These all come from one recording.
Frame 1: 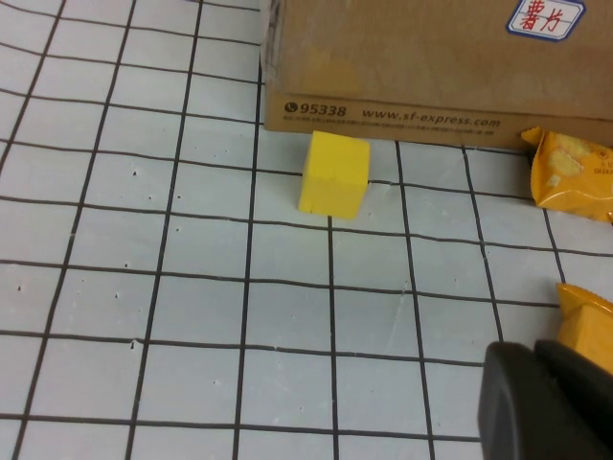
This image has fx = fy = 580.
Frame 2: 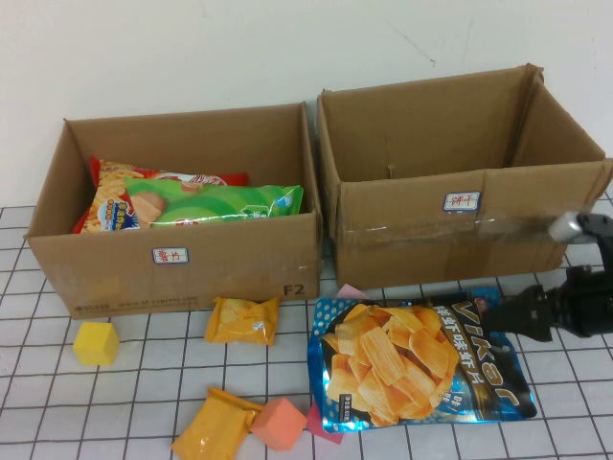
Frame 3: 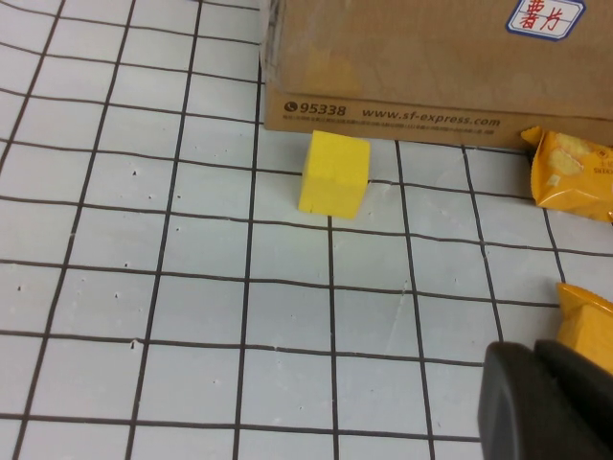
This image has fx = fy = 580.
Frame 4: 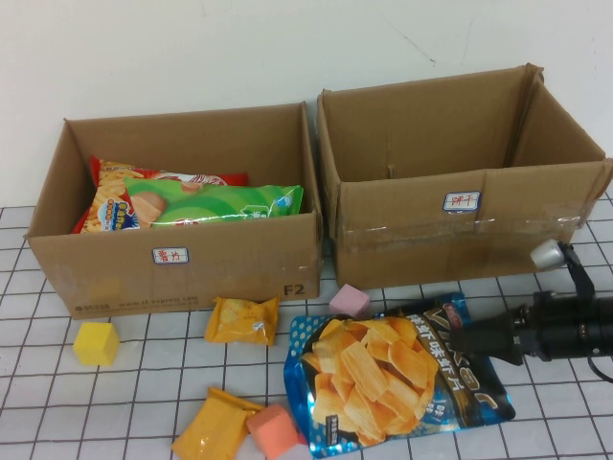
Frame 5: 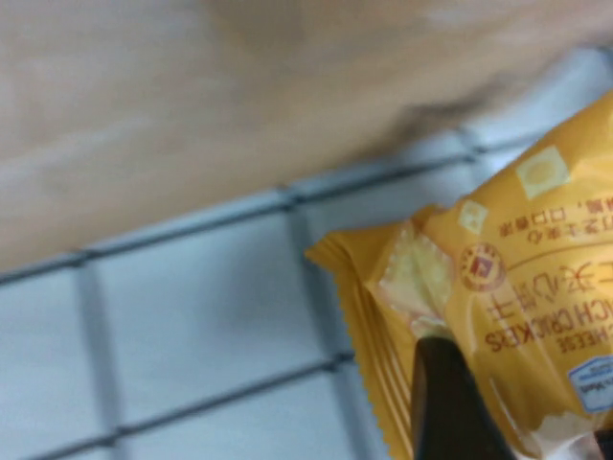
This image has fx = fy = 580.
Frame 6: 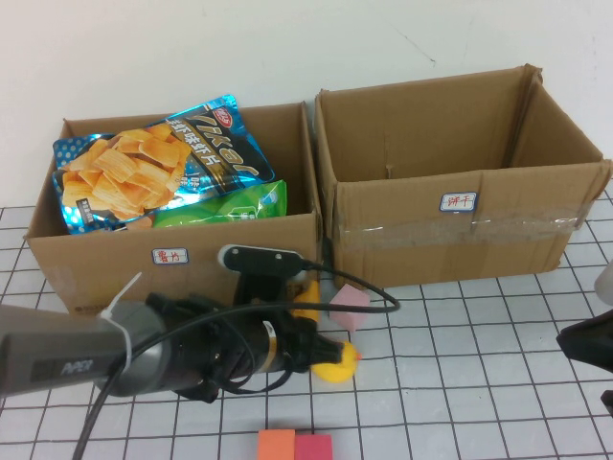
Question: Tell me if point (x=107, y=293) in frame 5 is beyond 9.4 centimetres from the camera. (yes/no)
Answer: Yes

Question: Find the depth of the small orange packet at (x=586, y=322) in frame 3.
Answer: 31.3 centimetres

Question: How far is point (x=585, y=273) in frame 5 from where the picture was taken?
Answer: 9.7 centimetres

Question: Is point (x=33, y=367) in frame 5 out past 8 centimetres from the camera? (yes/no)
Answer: Yes

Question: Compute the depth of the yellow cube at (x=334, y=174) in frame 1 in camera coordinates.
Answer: 33.5 centimetres

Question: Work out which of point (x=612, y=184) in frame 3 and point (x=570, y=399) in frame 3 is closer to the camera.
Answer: Point (x=570, y=399) in frame 3

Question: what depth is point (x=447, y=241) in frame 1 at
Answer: 36.2 centimetres

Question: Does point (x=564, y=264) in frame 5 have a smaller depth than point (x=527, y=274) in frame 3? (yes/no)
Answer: Yes

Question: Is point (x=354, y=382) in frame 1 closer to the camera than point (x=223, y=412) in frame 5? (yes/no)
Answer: No

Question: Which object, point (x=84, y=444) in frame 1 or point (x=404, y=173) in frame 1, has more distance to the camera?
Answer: Point (x=404, y=173) in frame 1

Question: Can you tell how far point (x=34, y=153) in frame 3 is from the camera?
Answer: 35.4 centimetres

